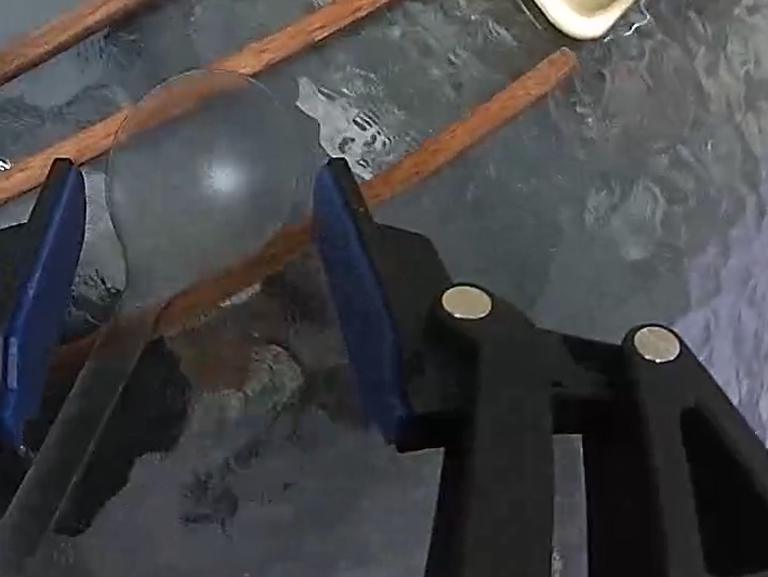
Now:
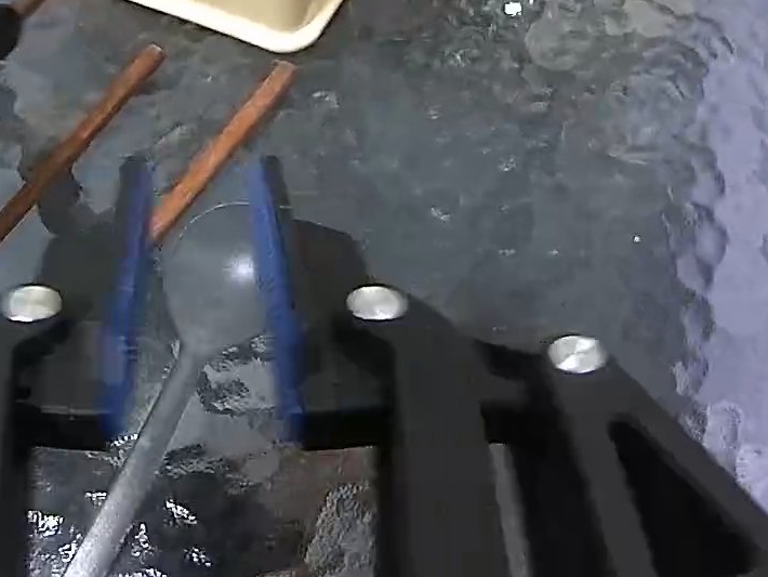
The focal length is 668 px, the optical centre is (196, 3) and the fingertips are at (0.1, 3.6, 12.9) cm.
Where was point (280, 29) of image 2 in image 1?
[574, 5]
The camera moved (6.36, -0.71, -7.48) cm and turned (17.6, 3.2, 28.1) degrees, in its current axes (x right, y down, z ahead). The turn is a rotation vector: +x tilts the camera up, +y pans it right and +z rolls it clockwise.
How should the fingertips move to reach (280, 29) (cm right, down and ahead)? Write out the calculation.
In image 1: (574, 5)
Lens distortion: too large to triangulate
Depth ~ 24.0 cm
Right of the camera = (x - centre x) * depth / focal length = (280 - 196) * 24.0 / 668 = 3.0 cm
Down from the camera = (y - centre y) * depth / focal length = (29 - 3) * 24.0 / 668 = 0.9 cm
From the fingertips = (right, down, depth) - fingertips = (3.0, 0.9, 24.0) - (0.1, 3.6, 12.9) = (2.9, -2.7, 11.1) cm
Between the fingers? no
